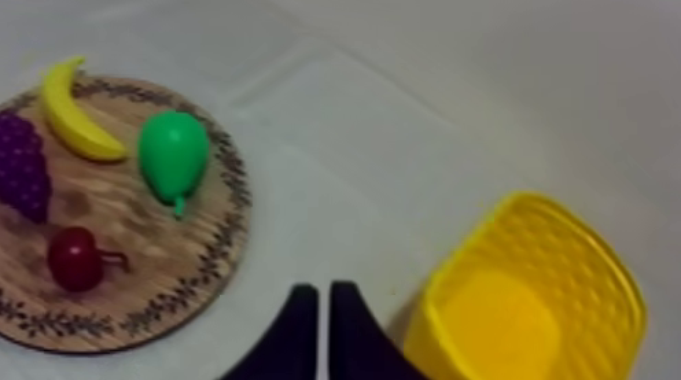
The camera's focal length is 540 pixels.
**Question:** How far does the camera sit from point (328, 55) in cm?
**Answer:** ~66.3 centimetres

**Question:** which is deeper point (382, 165) or point (164, 183)
**Answer:** Point (382, 165)

**Question:** Which lies at the greater depth: point (228, 22) or point (165, 243)?
**Answer:** Point (228, 22)

**Question:** From this vantage point, how far off is point (470, 302) in cm?
**Answer:** ~49.1 centimetres

**Question:** In this picture, how far from the camera is point (286, 99) in cm?
**Answer:** ~59.0 centimetres

**Question:** Calculate the distance from point (164, 183) to point (328, 55). Measure in cm.
**Answer:** ~30.5 centimetres

**Question:** I'm wondering how far point (286, 99) is from point (165, 243). Measure in cm.
**Answer:** ~23.0 centimetres

